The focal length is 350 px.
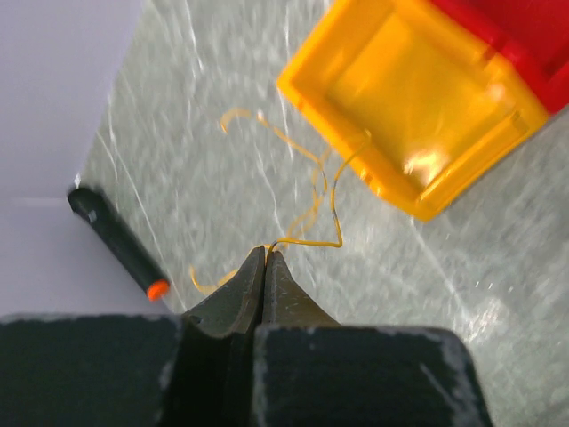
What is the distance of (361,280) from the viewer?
0.377m

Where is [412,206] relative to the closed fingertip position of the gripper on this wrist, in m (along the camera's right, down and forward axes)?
(0.114, -0.025, 0.144)

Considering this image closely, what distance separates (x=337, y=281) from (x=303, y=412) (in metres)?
0.371

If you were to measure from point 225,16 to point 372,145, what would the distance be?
0.252 metres

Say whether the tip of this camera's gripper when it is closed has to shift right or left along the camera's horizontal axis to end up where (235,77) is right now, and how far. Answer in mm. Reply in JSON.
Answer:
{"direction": "left", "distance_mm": 54}

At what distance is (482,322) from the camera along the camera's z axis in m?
0.320

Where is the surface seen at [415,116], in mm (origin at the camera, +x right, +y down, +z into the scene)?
(125, -94, 328)

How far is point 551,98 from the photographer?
244 millimetres

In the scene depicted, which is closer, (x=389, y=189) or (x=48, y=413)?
(x=48, y=413)

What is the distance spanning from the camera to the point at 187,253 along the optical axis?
20.10 inches

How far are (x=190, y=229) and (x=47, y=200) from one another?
1.090ft

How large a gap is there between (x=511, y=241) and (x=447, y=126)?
0.116 meters

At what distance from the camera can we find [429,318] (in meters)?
0.344

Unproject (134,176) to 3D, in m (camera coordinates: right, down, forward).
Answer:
(-0.237, -0.062, 0.552)

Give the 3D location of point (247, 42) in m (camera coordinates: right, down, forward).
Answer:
(-0.043, -0.208, 0.416)

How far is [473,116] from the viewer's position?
30.4 cm

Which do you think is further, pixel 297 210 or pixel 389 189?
pixel 297 210

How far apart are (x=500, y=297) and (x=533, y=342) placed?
1.79 inches

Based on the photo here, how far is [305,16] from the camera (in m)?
0.375

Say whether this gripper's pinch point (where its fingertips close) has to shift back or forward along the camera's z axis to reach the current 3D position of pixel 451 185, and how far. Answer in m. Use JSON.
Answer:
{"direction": "forward", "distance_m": 0.136}

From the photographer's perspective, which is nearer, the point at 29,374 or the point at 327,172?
the point at 29,374

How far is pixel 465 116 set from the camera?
1.006 feet

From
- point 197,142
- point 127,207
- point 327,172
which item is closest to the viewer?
point 327,172

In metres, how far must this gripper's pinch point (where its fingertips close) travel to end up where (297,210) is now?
0.260

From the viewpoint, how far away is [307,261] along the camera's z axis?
0.408m

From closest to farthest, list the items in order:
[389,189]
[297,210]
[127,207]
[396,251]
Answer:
[389,189], [396,251], [297,210], [127,207]

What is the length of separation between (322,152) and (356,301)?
16.7 cm
